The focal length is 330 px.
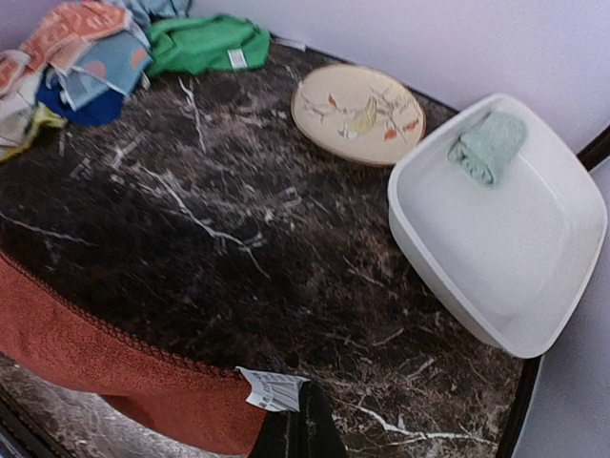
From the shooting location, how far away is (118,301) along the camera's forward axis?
33.6 cm

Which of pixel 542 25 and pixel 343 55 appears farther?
pixel 343 55

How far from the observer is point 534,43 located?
0.344 m

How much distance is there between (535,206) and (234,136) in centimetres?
47.5

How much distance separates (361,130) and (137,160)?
0.318 metres

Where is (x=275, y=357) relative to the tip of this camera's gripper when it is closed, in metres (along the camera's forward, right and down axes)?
(0.235, -0.022, 0.083)

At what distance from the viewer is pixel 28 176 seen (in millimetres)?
390

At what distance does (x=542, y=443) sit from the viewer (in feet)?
0.942

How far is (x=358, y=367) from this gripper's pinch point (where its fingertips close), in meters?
0.264

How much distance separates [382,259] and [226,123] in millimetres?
284

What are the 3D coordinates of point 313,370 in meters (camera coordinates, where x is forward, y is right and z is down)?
(0.325, 0.018, 0.149)

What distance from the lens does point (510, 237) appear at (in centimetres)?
40.1

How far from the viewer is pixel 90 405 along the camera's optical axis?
283mm

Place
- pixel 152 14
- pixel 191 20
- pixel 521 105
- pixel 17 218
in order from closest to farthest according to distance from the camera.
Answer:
pixel 17 218
pixel 521 105
pixel 191 20
pixel 152 14

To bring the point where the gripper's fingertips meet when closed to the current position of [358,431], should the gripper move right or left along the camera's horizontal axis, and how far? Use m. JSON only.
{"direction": "right", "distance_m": 0.067}

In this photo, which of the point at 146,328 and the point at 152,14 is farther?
the point at 152,14

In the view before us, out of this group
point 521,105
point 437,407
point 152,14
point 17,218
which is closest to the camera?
point 437,407

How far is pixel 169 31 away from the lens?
48.3 cm

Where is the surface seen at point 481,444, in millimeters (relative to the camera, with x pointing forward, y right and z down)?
(293, 226, 260)

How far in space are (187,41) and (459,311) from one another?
1.857ft

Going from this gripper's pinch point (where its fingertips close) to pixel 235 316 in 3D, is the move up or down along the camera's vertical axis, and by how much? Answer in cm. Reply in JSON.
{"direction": "down", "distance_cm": 4.2}

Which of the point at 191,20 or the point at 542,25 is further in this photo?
the point at 191,20

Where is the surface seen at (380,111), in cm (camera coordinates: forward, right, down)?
(46.3, 12.9, -18.0)

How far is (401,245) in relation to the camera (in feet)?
1.176

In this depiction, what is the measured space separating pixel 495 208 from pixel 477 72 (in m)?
0.229

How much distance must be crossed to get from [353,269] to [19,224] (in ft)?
1.555

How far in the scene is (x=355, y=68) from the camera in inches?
18.86
